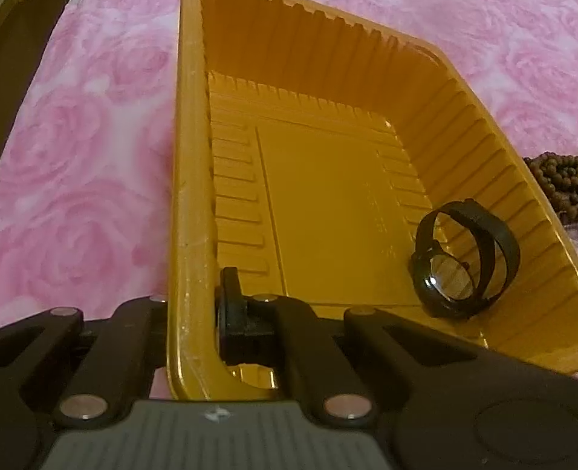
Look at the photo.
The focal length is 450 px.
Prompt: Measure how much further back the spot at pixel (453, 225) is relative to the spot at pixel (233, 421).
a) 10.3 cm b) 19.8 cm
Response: b)

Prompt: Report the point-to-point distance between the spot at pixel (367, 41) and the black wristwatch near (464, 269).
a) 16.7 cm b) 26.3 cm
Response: a)

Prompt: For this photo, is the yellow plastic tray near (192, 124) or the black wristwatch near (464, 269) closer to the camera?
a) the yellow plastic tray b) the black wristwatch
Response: a)

